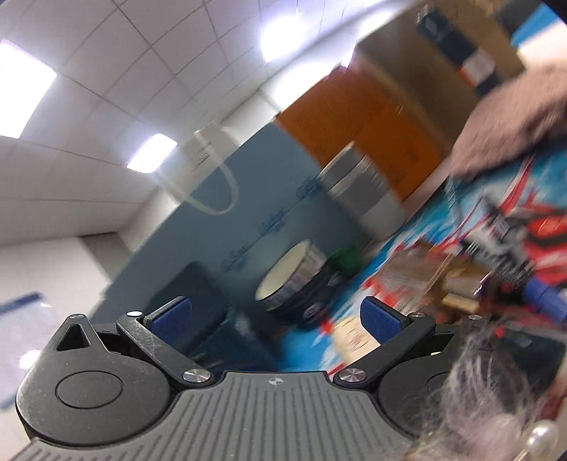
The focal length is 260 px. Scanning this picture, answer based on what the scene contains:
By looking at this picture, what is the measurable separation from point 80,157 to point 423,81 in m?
2.76

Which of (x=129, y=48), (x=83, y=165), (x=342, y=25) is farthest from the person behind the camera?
(x=342, y=25)

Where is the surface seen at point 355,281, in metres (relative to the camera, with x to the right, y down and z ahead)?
(0.116, 0.063, 0.359)

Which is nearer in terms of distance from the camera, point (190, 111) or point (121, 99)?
point (121, 99)

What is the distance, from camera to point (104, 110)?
1.80 meters

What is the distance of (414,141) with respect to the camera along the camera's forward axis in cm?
44.7

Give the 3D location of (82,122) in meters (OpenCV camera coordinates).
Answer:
(-1.645, -0.980, 1.679)

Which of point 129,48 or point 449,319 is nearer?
point 449,319

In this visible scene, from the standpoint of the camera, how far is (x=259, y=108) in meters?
3.80

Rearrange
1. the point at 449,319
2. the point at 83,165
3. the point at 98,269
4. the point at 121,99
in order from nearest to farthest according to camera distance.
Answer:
the point at 449,319 → the point at 121,99 → the point at 83,165 → the point at 98,269

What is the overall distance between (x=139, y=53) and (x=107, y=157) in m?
1.25

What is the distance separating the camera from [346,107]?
1.500 ft

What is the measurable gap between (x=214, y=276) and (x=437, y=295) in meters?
0.35

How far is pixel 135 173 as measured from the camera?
10.369ft

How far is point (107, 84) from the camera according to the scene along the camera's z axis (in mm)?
1592

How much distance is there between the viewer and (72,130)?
5.377 ft

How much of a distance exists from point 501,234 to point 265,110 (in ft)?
13.56

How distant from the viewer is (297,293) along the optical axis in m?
0.33

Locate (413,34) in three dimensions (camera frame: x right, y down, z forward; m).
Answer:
(0.277, -0.399, 0.355)

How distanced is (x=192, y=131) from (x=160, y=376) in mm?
3931

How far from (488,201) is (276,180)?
325 mm

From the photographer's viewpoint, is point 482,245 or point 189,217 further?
point 189,217

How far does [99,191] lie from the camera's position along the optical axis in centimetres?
272.9
